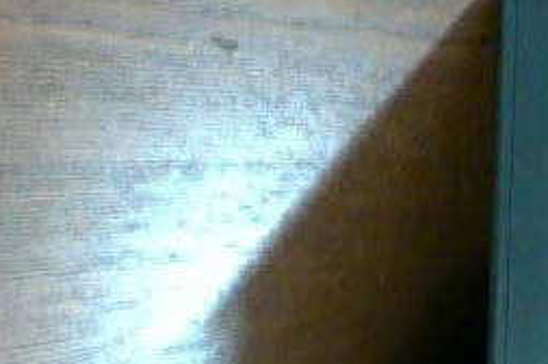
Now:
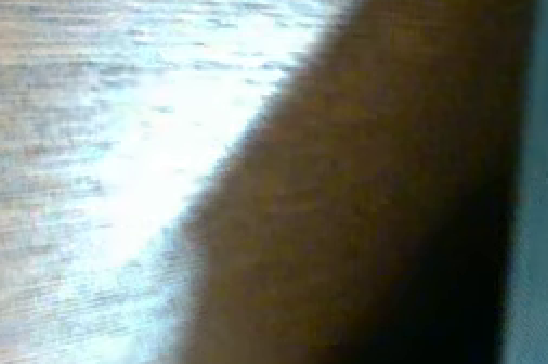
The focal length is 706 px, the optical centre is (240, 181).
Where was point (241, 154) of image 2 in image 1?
[279, 233]
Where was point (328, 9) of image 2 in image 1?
[343, 123]
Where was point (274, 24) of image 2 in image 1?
[304, 134]
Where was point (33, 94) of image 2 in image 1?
[135, 184]
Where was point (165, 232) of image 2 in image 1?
[219, 294]
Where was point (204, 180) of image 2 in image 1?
[249, 253]
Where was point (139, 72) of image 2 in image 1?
[208, 168]
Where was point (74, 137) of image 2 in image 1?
[160, 215]
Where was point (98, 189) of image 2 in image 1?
[173, 257]
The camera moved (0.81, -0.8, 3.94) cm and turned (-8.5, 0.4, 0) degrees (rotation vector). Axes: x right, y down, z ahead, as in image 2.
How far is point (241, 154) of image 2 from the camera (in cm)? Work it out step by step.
Match in image 1: (279, 233)
Lens distortion: small
Corrected for the turn = (279, 233) rotated by (8.5, -0.4, 0) degrees = (274, 128)
Shift in x = 274 - 241 = 33 px
Pixels from centre = 274 - 240 = 34 px
Depth = (focal length × move right - pixels from centre × move ahead) / shift = (706 × 0.81 - 34 × 3.94) / 33 = (571.86 - 133.96) / 33 = 437.9 / 33 = 13.3 cm
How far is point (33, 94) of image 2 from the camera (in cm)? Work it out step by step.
Match in image 1: (135, 184)
Lens distortion: small
Corrected for the turn = (135, 184) rotated by (8.5, -0.4, 0) degrees = (129, 78)
Shift in x = 129 - 33 = 96 px
Pixels from centre = 129 - 240 = -111 px
Depth = (focal length × move right - pixels from centre × move ahead) / shift = (706 × 0.81 - (-111) × 3.94) / 96 = (571.86 - (-437.34)) / 96 = 1009.2 / 96 = 10.5 cm
